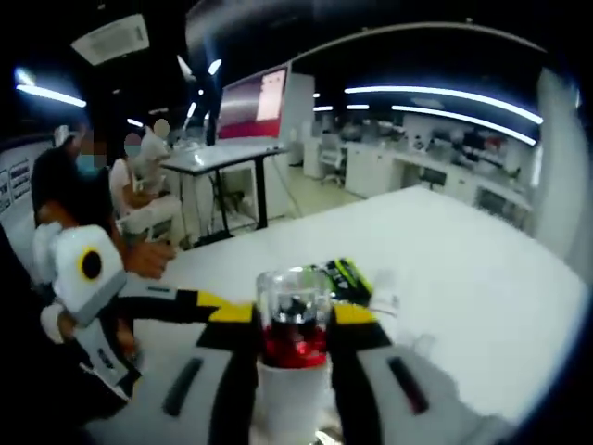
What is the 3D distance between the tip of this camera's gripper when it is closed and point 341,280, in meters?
0.193

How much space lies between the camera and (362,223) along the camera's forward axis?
1.620 ft

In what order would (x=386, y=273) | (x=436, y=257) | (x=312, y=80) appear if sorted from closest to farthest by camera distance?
(x=386, y=273), (x=436, y=257), (x=312, y=80)

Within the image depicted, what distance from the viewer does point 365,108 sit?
4137 mm

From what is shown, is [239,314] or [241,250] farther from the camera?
[241,250]

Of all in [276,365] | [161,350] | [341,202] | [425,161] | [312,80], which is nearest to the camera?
[276,365]

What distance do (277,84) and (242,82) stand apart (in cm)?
18.8

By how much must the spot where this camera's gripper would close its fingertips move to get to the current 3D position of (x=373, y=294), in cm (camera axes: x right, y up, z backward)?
(10.4, -5.4, -12.4)

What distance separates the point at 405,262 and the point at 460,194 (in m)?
1.970

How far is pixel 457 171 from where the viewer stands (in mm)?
1493

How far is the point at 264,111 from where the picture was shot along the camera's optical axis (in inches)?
19.28

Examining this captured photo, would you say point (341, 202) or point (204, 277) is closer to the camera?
point (204, 277)

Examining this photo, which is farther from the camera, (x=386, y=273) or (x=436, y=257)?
(x=436, y=257)

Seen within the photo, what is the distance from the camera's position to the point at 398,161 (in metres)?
2.316

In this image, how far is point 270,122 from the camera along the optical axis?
0.482 metres

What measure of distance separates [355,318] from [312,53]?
424.0cm

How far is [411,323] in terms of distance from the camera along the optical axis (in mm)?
212

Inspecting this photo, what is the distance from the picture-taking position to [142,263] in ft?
0.892

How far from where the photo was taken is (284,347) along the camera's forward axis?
85 mm

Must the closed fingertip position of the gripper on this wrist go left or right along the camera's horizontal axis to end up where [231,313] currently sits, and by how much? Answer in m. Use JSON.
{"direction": "left", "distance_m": 0.044}

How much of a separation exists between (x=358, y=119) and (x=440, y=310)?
514.4cm

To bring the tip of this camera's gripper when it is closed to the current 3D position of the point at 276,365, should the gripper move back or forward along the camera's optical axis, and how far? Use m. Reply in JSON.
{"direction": "back", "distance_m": 0.043}

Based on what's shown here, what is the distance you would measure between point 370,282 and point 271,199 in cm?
178.3

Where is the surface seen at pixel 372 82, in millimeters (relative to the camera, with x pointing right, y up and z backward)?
(1930, 3374, -3636)

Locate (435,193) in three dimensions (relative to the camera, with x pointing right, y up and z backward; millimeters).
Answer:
(717, 133, -790)

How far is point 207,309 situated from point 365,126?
5203 mm

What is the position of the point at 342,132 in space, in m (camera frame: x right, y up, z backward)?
(1.251, 2.300, -4.642)
